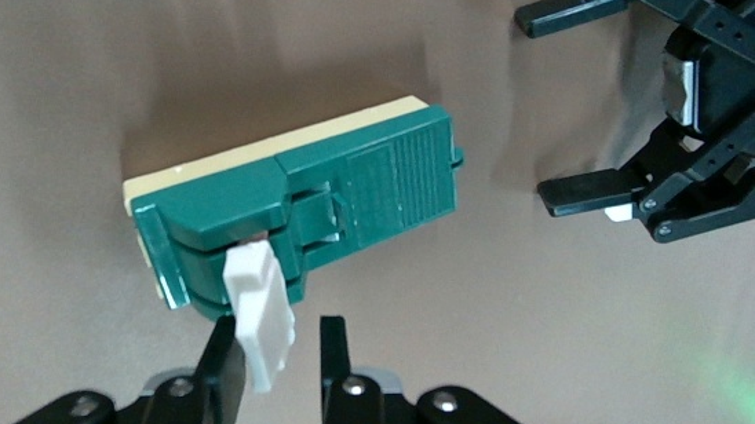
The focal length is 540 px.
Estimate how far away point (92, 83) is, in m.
0.176
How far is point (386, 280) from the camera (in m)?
0.253
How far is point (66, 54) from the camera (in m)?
0.170
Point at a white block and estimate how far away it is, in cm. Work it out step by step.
Location: (254, 277)
Edges: (244, 244), (276, 372)
Size in pixels = √((276 - 244)² + (372 - 244)²) = 132 px
True size ≈ 3.9 cm
Depth = focal length × true size / size in pixels = 540 × 3.9 / 132 = 16.0 cm
